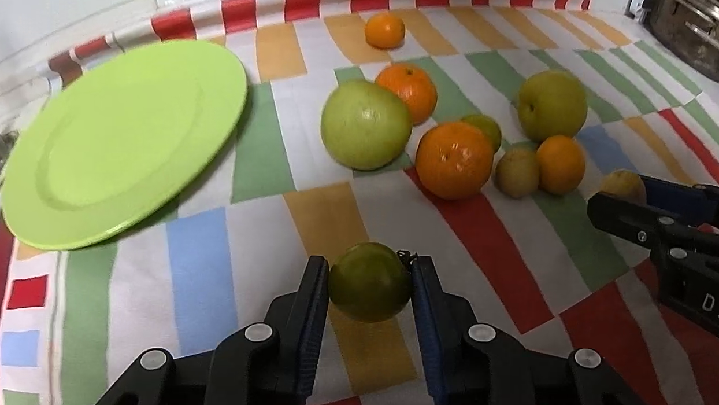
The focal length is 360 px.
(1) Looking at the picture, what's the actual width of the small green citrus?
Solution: 2.7 centimetres or so.
